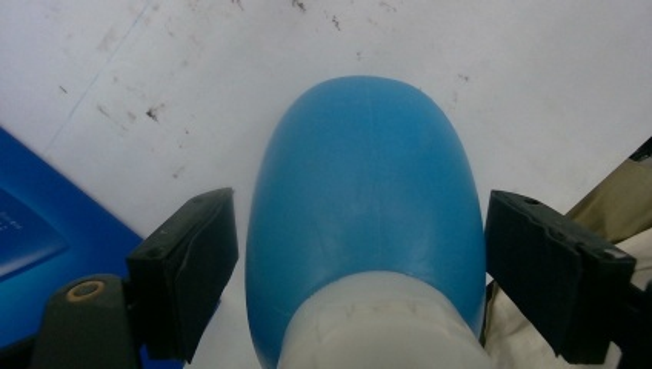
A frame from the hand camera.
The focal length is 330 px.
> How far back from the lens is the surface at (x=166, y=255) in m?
0.066
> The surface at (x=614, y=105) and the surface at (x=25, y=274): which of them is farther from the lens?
surface at (x=614, y=105)
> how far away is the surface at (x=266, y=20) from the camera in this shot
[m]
0.206
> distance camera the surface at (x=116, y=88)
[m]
0.214
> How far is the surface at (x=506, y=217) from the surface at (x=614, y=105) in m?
0.200
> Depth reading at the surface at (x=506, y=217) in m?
0.091
